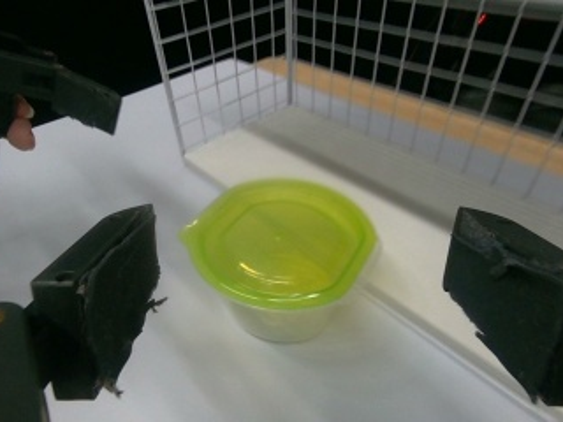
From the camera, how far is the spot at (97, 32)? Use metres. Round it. 0.62
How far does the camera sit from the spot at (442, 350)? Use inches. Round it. 9
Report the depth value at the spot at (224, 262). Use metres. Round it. 0.21
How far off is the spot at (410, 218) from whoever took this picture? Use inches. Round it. 12
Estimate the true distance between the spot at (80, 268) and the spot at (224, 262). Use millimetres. 150
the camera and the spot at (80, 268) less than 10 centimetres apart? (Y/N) Y.
